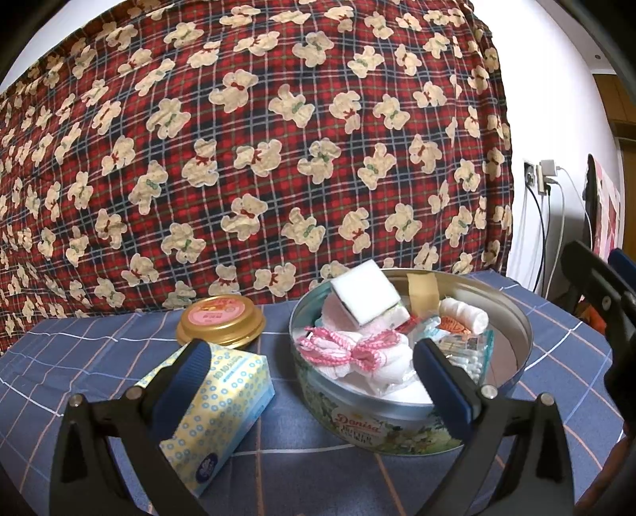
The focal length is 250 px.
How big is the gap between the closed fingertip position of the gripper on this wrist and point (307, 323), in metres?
0.156

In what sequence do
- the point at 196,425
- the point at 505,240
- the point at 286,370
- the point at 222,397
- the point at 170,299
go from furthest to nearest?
the point at 505,240 > the point at 170,299 > the point at 286,370 > the point at 222,397 > the point at 196,425

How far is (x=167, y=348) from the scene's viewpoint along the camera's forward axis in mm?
293

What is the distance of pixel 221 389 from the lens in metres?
0.158

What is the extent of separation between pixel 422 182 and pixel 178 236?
0.445m

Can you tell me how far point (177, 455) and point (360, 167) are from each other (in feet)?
1.455

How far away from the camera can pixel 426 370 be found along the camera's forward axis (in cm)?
8.9

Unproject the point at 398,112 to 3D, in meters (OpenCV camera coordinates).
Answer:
(0.164, -0.295, 0.361)

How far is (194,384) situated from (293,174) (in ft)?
1.118

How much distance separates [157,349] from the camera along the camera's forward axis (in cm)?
28.5

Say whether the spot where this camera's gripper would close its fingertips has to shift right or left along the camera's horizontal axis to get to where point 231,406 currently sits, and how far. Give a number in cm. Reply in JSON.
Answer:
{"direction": "left", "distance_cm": 5.7}

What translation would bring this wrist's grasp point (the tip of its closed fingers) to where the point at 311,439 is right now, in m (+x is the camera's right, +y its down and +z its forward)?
(0.000, 0.105, 0.036)

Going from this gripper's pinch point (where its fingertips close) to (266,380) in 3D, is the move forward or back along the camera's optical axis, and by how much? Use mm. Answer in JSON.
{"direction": "forward", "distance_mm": 69}

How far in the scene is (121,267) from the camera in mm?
340

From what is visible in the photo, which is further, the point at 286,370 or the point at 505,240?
the point at 505,240

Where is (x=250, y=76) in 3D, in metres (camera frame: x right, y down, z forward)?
(-0.094, -0.303, 0.280)

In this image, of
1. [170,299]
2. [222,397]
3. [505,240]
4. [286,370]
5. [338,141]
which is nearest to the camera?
[222,397]

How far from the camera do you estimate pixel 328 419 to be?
0.172 meters

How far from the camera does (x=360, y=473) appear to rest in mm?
131

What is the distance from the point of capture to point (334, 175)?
383mm

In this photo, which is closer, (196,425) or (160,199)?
(196,425)

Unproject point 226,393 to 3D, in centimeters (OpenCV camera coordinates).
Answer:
(-6.2, 9.0, 15.5)

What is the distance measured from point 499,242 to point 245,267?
0.569 meters

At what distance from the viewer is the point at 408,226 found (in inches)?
17.01

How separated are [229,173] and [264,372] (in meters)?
0.290

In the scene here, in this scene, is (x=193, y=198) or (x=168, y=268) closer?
(x=193, y=198)

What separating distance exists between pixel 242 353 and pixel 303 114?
1.156 ft
